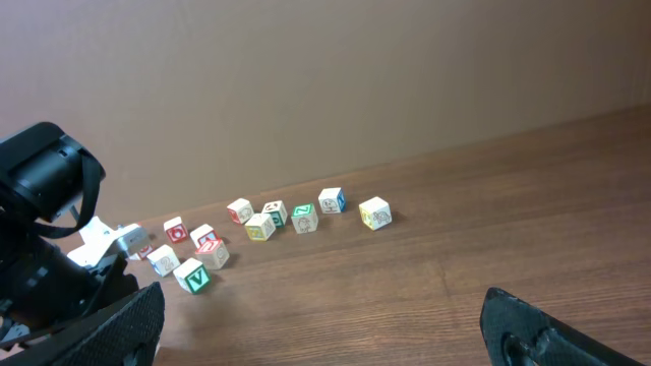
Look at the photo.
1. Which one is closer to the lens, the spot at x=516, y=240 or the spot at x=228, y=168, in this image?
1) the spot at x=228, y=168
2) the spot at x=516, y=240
2)
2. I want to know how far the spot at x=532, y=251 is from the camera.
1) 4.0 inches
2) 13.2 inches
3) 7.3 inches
2)
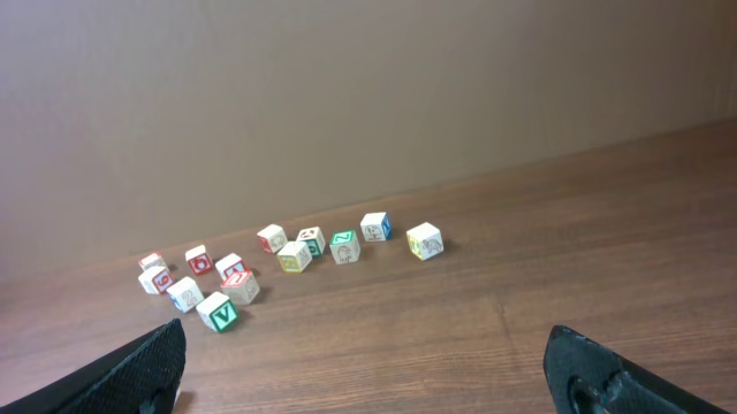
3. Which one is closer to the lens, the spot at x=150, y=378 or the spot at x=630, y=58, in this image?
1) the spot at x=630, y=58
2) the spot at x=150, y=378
2)
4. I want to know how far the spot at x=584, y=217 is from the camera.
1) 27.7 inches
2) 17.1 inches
2)
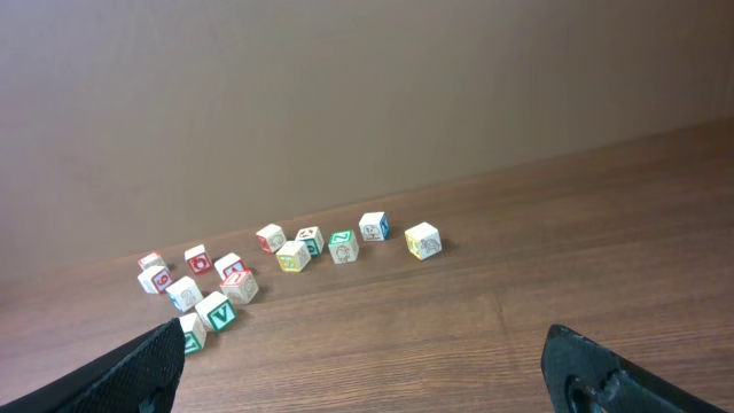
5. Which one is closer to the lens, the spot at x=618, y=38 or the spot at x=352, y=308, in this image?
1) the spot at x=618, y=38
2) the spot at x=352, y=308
2)
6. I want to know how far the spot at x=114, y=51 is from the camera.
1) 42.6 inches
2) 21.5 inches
2)
